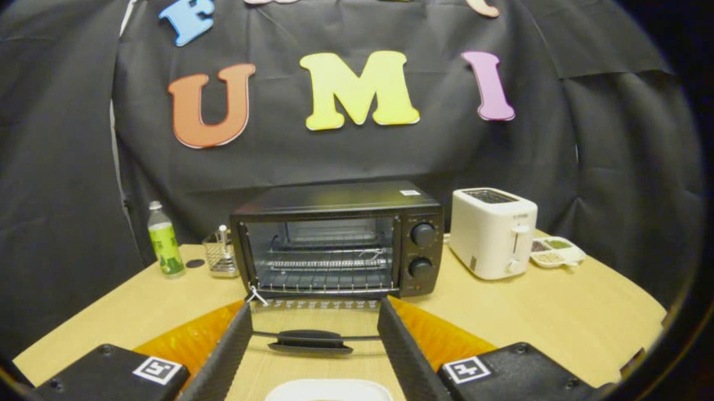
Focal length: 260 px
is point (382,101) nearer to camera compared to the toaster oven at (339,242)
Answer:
No.
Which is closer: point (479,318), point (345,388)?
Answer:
Point (345,388).
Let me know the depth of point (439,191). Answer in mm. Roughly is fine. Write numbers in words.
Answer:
Eight hundred thirteen millimetres.
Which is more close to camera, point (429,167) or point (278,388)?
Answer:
Point (278,388).
